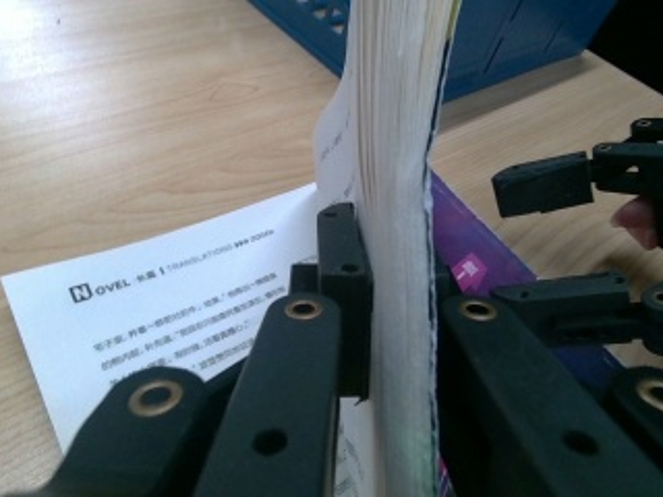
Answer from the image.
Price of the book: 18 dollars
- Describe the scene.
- A black jointed gripper holds the pages of an open book upright over a light wood-look table. A printed page lies flat on the left, and a purple cover shows on the right. A blue container stands behind the book.
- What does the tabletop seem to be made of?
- Light wood or wood-effect laminate
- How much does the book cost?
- The book costs 18 dollars.
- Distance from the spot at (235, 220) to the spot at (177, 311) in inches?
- Measured point to point, the spot at (177, 311) and the spot at (235, 220) are 1.9 inches apart.
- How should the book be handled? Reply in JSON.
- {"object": "book", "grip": "hold the page block gently but firmly from both sides", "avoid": "creasing or tearing the loose pages"}
